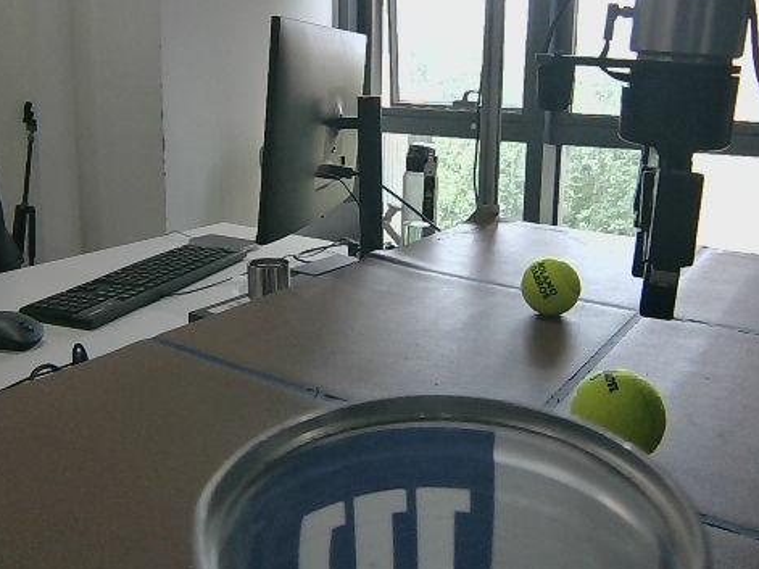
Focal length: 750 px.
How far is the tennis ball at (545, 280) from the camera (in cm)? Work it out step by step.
Physical span ≈ 6.5 cm
Edge pixels: (530, 265), (571, 306)
Apparent span = √((571 - 530)² + (306 - 265)²) = 58 px
Depth = focal length × physical span / apparent span = 750 × 6.5 / 58 = 84.1 cm
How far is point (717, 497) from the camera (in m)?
0.506
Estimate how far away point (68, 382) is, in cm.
67.7
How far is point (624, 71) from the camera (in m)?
0.470
